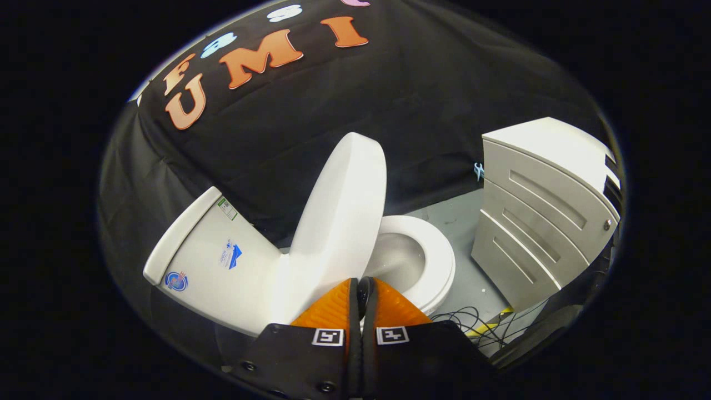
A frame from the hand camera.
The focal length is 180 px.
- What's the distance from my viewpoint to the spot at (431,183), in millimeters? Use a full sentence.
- The depth of the spot at (431,183) is 1085 mm.
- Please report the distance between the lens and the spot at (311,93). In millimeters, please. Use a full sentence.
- From the viewpoint of this photo, the spot at (311,93) is 711 mm away.
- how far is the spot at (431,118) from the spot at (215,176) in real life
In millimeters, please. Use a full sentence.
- Measured in 3D, the distance from the spot at (215,176) to the spot at (431,118) is 1402 mm.
